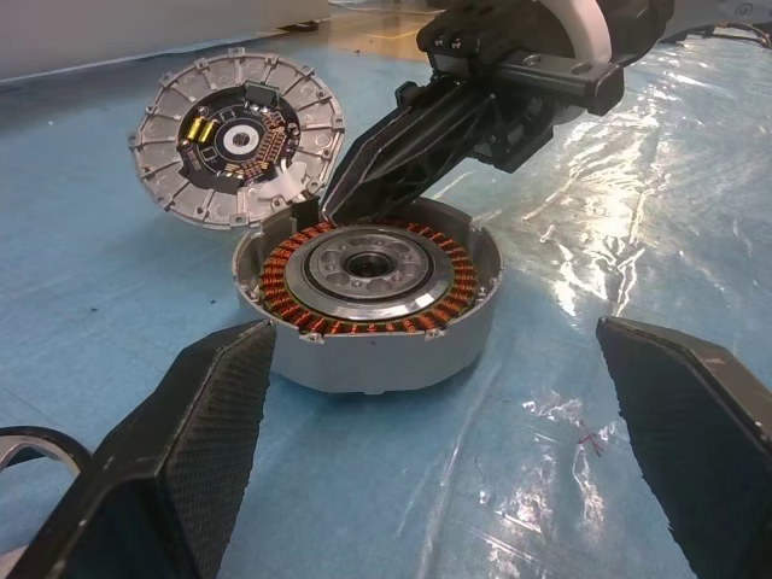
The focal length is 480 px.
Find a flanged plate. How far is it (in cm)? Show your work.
Pixel: (237, 141)
Edge pixels: (144, 183), (328, 90)
Span in pixels = √((328 − 144)² + (183 − 90)²) = 206 px
True span ≈ 9.1 cm
Distance = focal length × true span / span in pixels = 480 × 9.1 / 206 = 21.2 cm
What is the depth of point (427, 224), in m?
0.191
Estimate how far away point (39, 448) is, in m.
0.101
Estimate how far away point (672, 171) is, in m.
0.325
